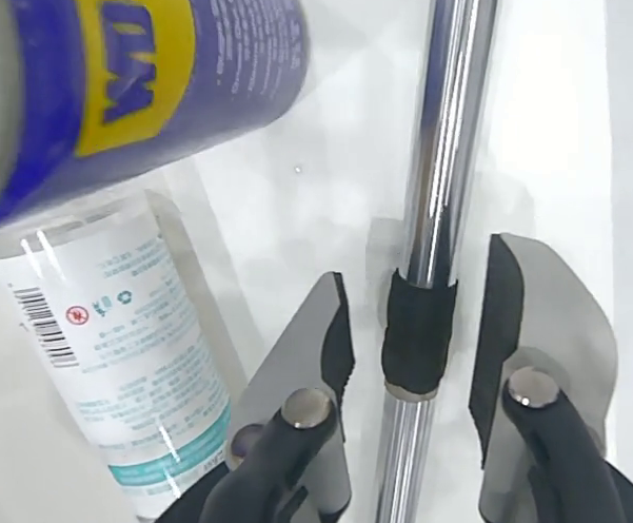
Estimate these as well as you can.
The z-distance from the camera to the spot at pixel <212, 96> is 3.5 in.
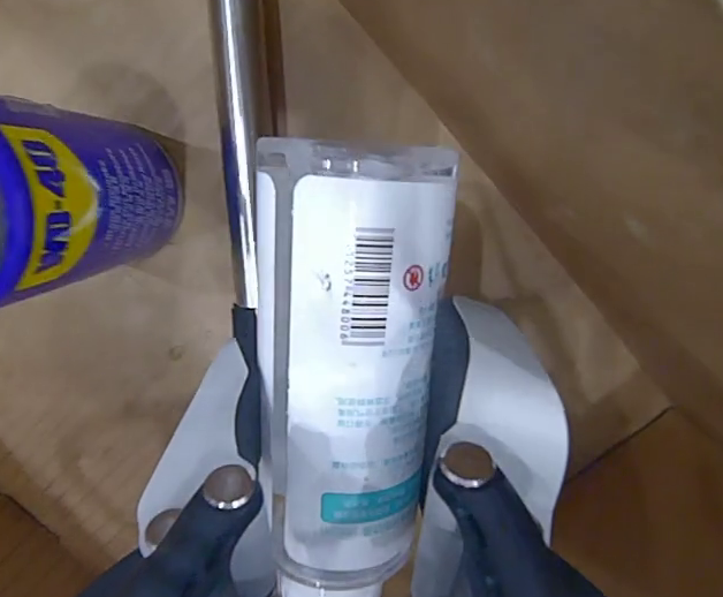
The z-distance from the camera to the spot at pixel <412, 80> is 6.4 in.
